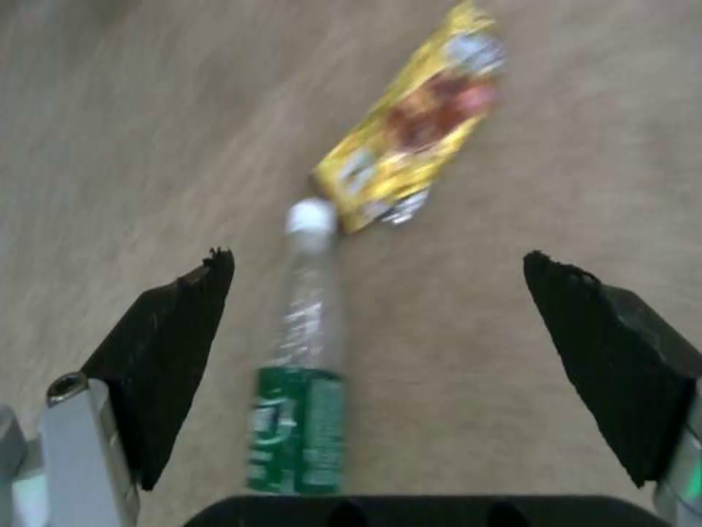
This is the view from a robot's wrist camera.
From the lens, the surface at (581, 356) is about 9.5 centimeters away.
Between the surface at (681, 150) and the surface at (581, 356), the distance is 32.9 centimeters.
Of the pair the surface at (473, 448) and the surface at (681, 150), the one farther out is the surface at (681, 150).
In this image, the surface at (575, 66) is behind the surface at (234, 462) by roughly 7.0 centimeters.
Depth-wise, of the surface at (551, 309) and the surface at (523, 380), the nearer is the surface at (551, 309).
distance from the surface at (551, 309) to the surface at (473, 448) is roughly 18.2 centimeters
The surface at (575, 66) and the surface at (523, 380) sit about 22.9 centimeters from each other.
